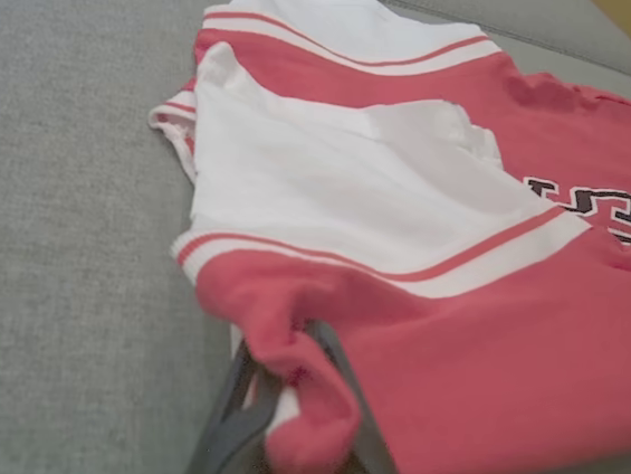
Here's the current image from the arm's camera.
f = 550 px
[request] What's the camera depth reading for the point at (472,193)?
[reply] 7.8 inches
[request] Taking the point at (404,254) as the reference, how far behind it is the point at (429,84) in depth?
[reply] 3.5 inches
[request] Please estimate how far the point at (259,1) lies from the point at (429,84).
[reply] 3.4 inches
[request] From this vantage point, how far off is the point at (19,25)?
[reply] 8.3 inches
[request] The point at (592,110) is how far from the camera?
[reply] 12.3 inches
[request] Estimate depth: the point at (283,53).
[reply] 9.0 inches
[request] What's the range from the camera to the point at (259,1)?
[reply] 10.3 inches
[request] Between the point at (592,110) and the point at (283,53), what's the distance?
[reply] 7.2 inches
